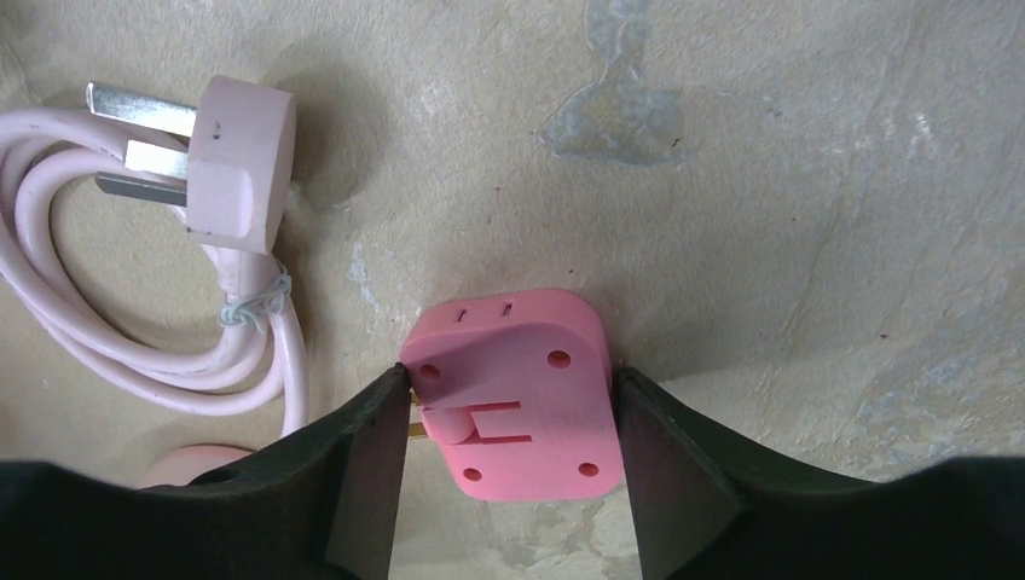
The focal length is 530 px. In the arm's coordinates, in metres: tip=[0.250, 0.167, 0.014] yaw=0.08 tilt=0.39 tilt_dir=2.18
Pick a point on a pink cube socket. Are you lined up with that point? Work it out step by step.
Pink cube socket: pixel (503, 357)
Where the gripper would land: (515, 390)
Error right in the image ≈ -0.002 m
Error up in the image ≈ 0.017 m
Image right, in the arm's axes = (cos(yaw), sin(yaw)) = (cos(0.08), sin(0.08)) = (0.997, 0.080)
Image up, in the arm's axes = (-sin(yaw), cos(yaw)) = (-0.080, 0.997)
Move = error right · image right + error up · image up = -0.002 · (0.997, 0.080) + 0.017 · (-0.080, 0.997) = (-0.003, 0.017) m
Target = tip + move = (0.250, 0.167) + (-0.003, 0.017) = (0.247, 0.184) m
Length of the move = √((-0.003)² + 0.017²) = 0.017 m
Lined up (within 0.02 m)? 0.017 < 0.02, so yes
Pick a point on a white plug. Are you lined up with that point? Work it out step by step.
White plug: pixel (232, 168)
Where the gripper would land: (515, 390)
Error right in the image ≈ -0.049 m
Error up in the image ≈ 0.067 m
Image right, in the arm's axes = (cos(yaw), sin(yaw)) = (cos(0.08), sin(0.08)) = (0.997, 0.080)
Image up, in the arm's axes = (-sin(yaw), cos(yaw)) = (-0.080, 0.997)
Move = error right · image right + error up · image up = -0.049 · (0.997, 0.080) + 0.067 · (-0.080, 0.997) = (-0.054, 0.063) m
Target = tip + move = (0.250, 0.167) + (-0.054, 0.063) = (0.196, 0.230) m
Length of the move = √((-0.054)² + 0.063²) = 0.083 m
Lined up (within 0.02 m)? 0.083 ≥ 0.02, so no
